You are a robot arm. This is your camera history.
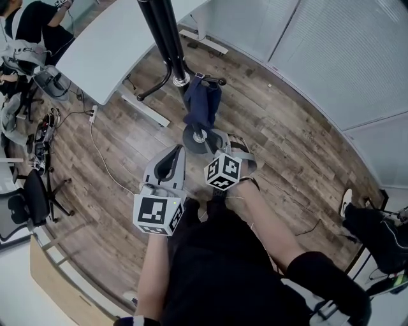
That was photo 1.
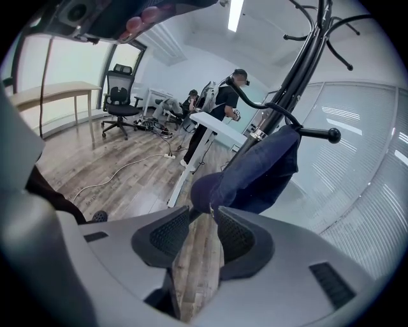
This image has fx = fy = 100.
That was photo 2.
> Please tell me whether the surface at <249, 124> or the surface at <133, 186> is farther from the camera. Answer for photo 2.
Of the surface at <249, 124> and the surface at <133, 186>, the one with the larger depth is the surface at <249, 124>.
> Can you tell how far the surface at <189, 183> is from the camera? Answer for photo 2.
The surface at <189, 183> appears at a camera distance of 1289 millimetres.
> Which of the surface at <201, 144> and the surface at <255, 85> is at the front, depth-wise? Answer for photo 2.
Between the surface at <201, 144> and the surface at <255, 85>, the lens is nearest to the surface at <201, 144>.
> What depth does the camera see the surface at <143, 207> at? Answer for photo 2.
The estimated depth of the surface at <143, 207> from the camera is 750 millimetres.
